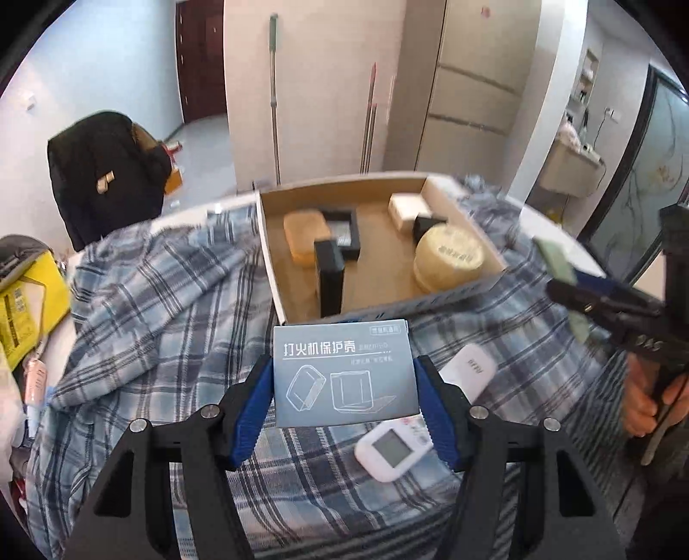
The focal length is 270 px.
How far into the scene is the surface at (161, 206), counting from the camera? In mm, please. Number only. 1105
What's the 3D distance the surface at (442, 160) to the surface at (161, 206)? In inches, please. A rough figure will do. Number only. 58
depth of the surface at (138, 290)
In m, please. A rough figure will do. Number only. 0.22
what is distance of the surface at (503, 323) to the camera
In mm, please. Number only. 245
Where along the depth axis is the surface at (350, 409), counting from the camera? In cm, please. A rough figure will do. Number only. 10
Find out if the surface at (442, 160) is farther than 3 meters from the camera No
